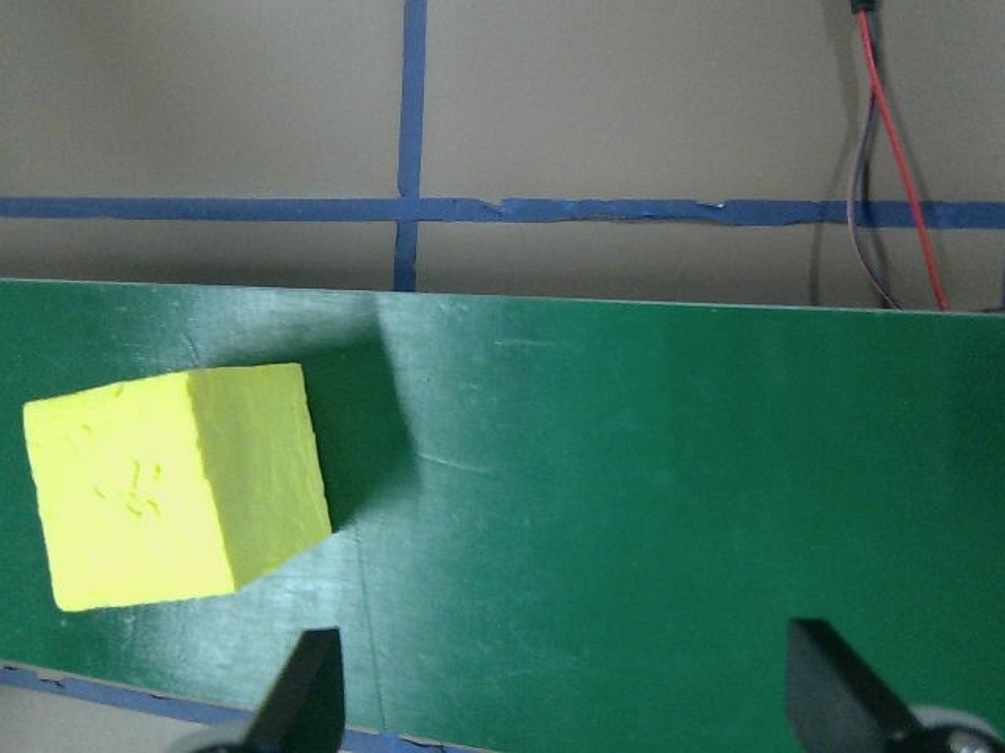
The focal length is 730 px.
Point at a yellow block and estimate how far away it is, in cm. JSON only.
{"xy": [173, 485], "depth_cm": 19.9}
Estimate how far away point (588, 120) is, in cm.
29.5
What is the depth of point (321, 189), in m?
0.321
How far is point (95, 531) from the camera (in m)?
0.205
